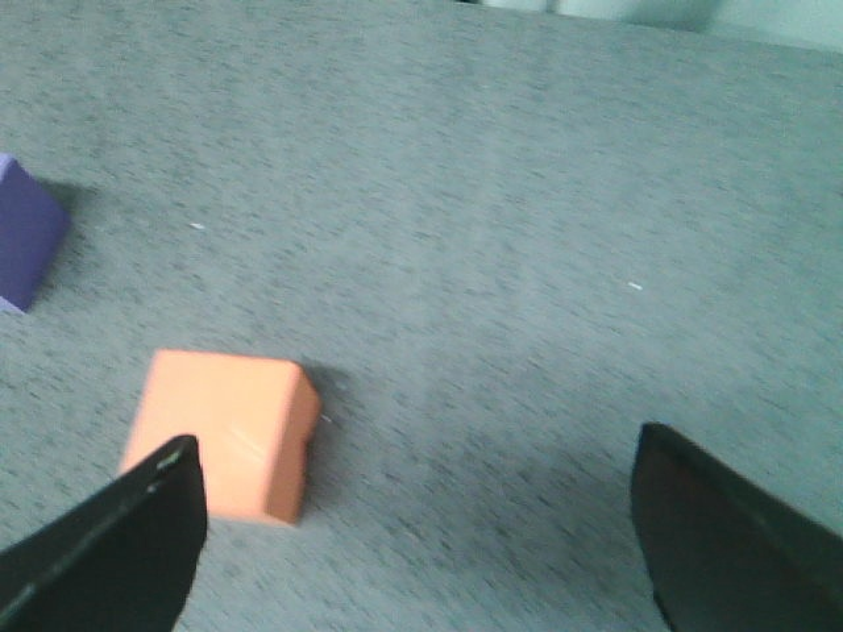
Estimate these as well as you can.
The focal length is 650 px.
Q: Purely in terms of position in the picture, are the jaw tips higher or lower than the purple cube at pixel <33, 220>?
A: lower
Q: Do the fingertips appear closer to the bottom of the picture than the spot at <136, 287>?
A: yes
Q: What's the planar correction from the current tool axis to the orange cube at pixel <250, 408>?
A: left by 7.1 cm, down by 6.1 cm
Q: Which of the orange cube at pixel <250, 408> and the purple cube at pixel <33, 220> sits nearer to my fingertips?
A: orange cube
